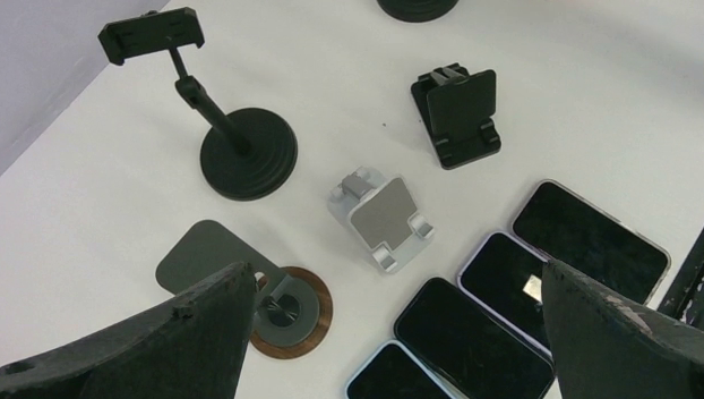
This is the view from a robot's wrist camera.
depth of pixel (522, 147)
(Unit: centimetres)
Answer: approximately 52.1 cm
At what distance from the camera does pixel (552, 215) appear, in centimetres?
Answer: approximately 48.2 cm
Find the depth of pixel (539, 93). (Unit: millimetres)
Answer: approximately 538 mm
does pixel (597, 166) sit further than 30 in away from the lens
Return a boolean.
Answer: false
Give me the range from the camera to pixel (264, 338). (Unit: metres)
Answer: approximately 0.499 m
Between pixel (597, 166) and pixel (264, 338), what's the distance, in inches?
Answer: approximately 15.3 in
